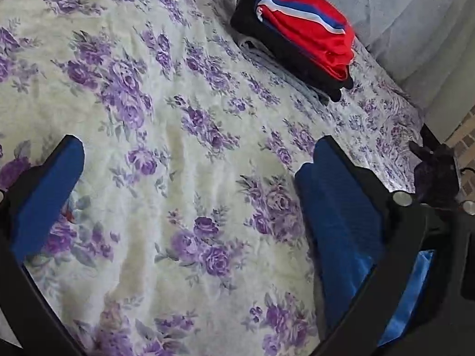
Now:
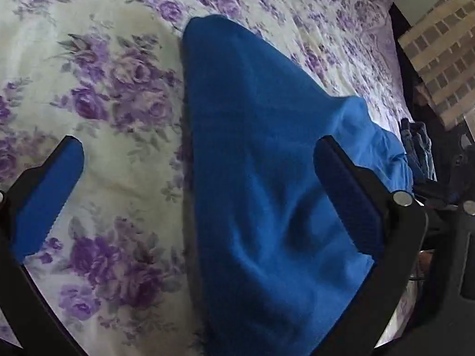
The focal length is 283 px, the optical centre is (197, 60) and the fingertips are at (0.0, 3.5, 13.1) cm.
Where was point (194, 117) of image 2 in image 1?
[317, 230]
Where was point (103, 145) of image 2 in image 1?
[273, 249]
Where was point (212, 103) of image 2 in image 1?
[331, 221]
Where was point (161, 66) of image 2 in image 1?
[291, 198]
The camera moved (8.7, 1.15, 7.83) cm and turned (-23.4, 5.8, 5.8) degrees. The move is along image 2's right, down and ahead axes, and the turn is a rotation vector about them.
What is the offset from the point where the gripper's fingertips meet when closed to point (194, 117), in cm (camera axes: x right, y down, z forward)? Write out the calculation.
Same point in image 1: (317, 230)
Lens distortion: too large to triangulate
Estimated depth ~ 14.8 cm
Right of the camera = (x - centre x) * depth / focal length = (194 - 197) * 14.8 / 283 = -0.2 cm
Down from the camera = (y - centre y) * depth / focal length = (117 - 60) * 14.8 / 283 = 3.0 cm
From the fingertips = (right, down, depth) - fingertips = (-0.2, 3.0, 14.8) - (0.0, 3.5, 13.1) = (-0.2, -0.5, 1.7) cm
If I closed now, would that point be between the fingertips? no
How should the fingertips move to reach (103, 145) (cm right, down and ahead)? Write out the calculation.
Same point in image 1: (273, 249)
Lens distortion: too large to triangulate
Estimated depth ~ 12.3 cm
Right of the camera ~ -4.4 cm
Down from the camera ~ 4.0 cm
From the fingertips = (right, down, depth) - fingertips = (-4.4, 4.0, 12.3) - (0.0, 3.5, 13.1) = (-4.4, 0.5, -0.8) cm
If I closed now, would that point be between the fingertips? maybe
